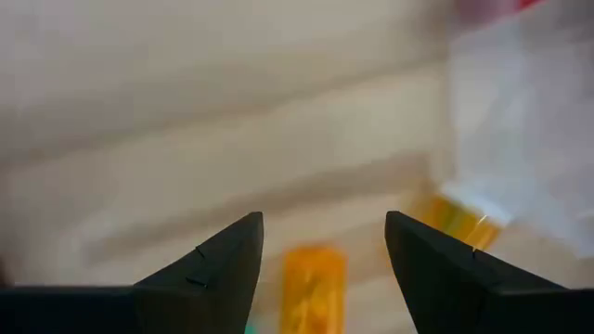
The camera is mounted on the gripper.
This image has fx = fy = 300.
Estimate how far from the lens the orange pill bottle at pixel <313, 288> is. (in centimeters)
From where the picture was taken, the orange pill bottle at pixel <313, 288> is about 20.6 centimeters away.
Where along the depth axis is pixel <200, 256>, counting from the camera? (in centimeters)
Looking through the camera, pixel <200, 256> is about 7.0 centimeters away.
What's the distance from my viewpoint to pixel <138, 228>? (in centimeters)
The scene depth at pixel <138, 228> is 19.1 centimeters.
